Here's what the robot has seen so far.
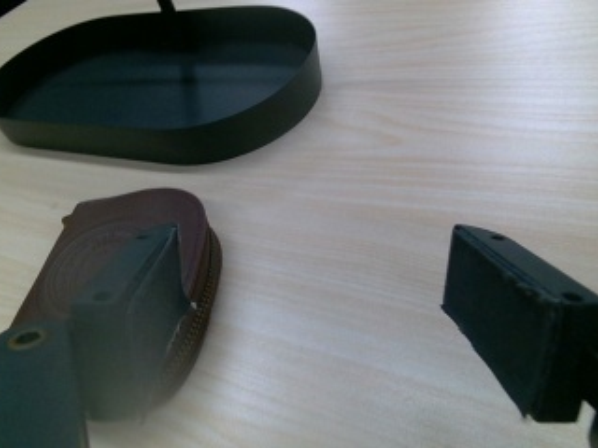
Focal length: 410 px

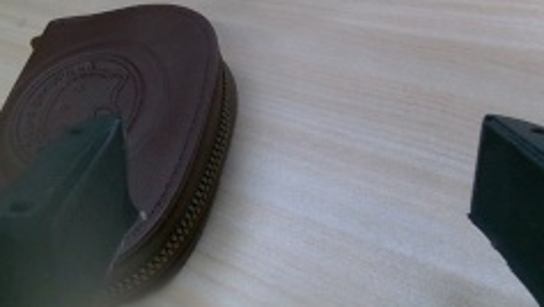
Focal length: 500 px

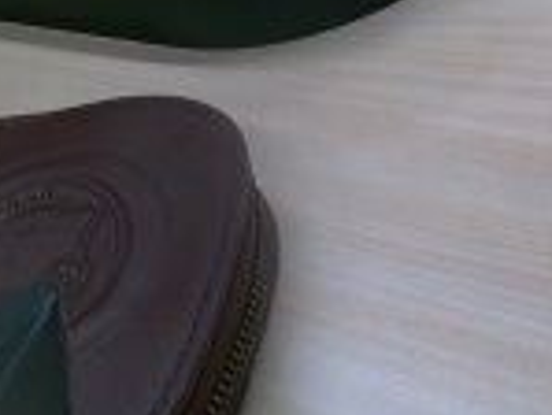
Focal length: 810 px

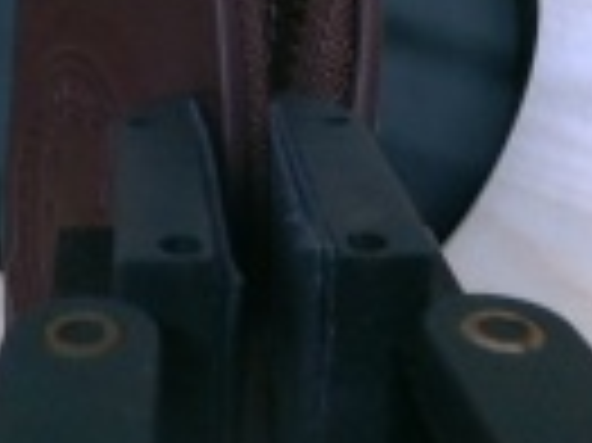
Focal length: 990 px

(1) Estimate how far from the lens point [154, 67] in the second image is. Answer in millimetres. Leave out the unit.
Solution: 170
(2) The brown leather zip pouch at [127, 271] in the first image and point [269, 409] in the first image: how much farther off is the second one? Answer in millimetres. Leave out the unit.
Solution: 79
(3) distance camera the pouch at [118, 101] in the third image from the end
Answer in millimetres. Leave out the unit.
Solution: 165
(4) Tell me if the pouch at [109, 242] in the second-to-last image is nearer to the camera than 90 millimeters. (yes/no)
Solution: No.
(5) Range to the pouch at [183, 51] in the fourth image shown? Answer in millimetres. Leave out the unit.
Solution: 114
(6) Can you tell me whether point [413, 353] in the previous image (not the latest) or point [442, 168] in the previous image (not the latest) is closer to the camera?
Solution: point [413, 353] in the previous image (not the latest)
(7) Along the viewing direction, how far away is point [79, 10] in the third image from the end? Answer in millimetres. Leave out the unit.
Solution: 237
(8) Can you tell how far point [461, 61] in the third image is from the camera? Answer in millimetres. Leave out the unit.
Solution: 212
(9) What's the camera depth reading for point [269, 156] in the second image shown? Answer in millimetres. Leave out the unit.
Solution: 174
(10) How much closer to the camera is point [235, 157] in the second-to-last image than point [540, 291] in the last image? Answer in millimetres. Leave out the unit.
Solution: 80
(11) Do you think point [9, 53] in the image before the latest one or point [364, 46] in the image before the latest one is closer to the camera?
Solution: point [364, 46] in the image before the latest one
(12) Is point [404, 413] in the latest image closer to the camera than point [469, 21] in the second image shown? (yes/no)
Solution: Yes.
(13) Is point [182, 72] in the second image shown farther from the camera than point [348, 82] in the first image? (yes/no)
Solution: No.
